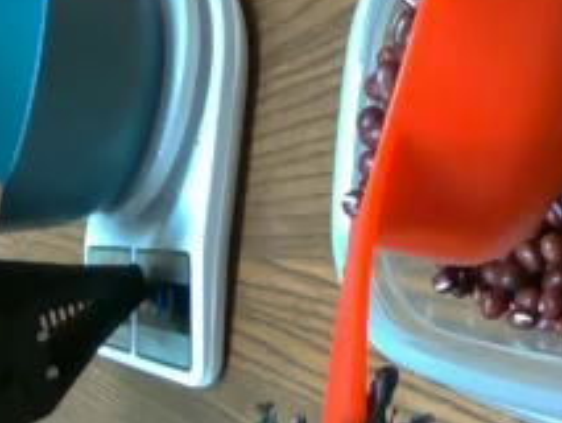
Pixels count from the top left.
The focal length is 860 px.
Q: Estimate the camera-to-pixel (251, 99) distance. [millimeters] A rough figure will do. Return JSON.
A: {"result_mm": 423}
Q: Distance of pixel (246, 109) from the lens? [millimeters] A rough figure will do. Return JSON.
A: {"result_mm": 426}
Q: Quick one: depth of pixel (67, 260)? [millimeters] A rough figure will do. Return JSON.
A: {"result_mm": 624}
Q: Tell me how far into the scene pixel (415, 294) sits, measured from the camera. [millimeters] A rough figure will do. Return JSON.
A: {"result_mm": 209}
